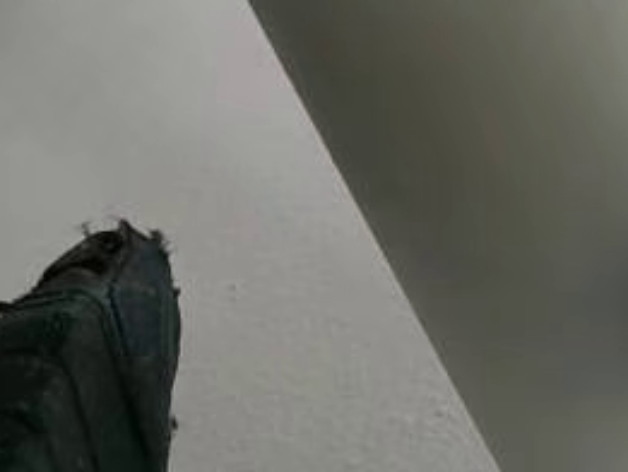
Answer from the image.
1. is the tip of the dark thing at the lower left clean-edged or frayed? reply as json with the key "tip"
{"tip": "frayed"}
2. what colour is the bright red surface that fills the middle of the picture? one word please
grey
3. The spot located at (477,30) further away than the spot at (537,458)?
no
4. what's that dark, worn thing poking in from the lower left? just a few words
probably a gripper finger
